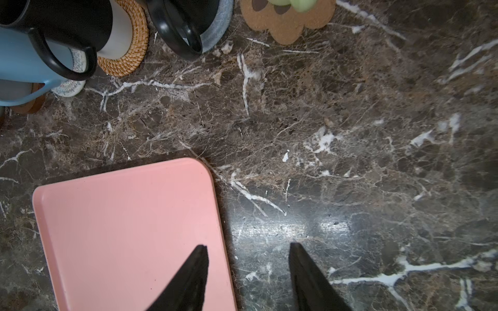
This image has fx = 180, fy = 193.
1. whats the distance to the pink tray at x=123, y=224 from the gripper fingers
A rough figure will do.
11 inches
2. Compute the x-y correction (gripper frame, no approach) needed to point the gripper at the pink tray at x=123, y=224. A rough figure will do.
left by 8 inches, then down by 5 inches
